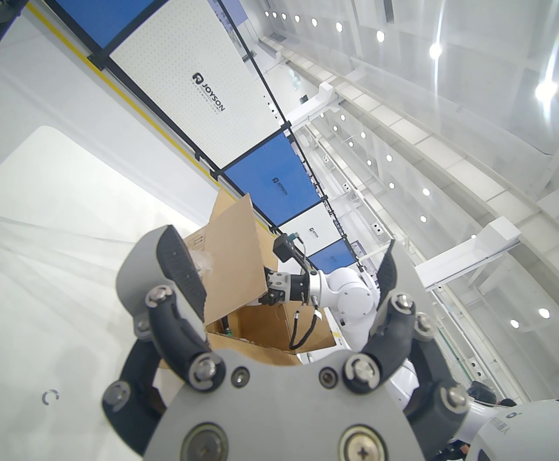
(1) The spot at pixel (239, 161) is how far from the camera in metres?
Solution: 2.66
(2) Determine whether the spot at pixel (445, 336) is positioned at a distance of less than 4 m from the camera. True or false?
Solution: false
(3) Is the spot at pixel (483, 365) set back farther from the camera than the spot at pixel (257, 154)? True or false?
Solution: true
(4) Please estimate how far the spot at pixel (239, 161) lies from the spot at pixel (445, 336). Answer in metres.
Solution: 10.45
(5) I wonder if the spot at pixel (224, 196) is further away from the camera than the spot at pixel (340, 128). True or false?
Solution: false
(6) Find the depth of the spot at pixel (84, 112). Answer in metres.
Solution: 1.25
